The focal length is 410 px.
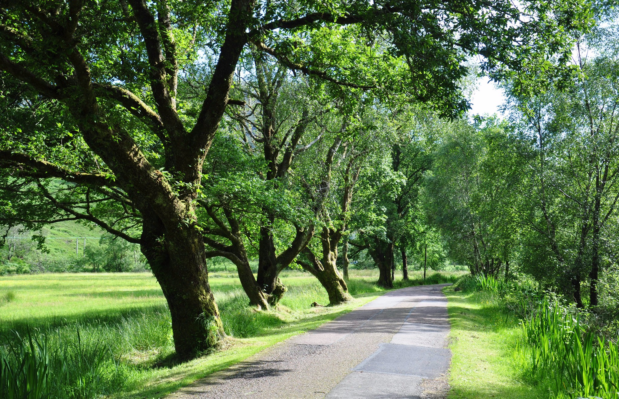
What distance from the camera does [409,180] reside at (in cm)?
3747

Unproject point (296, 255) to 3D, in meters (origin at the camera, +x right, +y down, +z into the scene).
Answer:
(-0.53, 2.26, 16.38)

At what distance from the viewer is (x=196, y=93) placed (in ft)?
45.9

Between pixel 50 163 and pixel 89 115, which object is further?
pixel 50 163

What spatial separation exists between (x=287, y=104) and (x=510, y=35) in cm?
846

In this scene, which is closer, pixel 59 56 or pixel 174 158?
pixel 59 56

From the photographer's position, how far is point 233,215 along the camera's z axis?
1312 centimetres

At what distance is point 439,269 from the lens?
65.1m

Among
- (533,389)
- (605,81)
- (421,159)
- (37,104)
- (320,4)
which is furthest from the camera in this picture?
(421,159)

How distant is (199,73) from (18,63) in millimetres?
8128

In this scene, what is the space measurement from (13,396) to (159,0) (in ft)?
22.7

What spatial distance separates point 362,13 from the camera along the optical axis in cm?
697

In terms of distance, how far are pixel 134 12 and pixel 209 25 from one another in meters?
1.89

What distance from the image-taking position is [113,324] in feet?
43.2

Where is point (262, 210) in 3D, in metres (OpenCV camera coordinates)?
(-1.33, 0.30, 11.51)

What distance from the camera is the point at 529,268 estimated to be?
15.7 meters

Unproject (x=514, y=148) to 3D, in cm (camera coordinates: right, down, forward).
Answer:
(841, -210, 1659)

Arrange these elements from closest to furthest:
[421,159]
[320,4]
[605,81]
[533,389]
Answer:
[533,389] → [320,4] → [605,81] → [421,159]

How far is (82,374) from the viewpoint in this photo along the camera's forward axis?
6.28 m

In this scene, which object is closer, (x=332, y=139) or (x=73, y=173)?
(x=73, y=173)

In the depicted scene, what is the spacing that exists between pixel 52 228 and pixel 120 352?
20.9 ft

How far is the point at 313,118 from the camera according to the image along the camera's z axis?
14312mm

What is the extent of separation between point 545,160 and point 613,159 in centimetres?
214
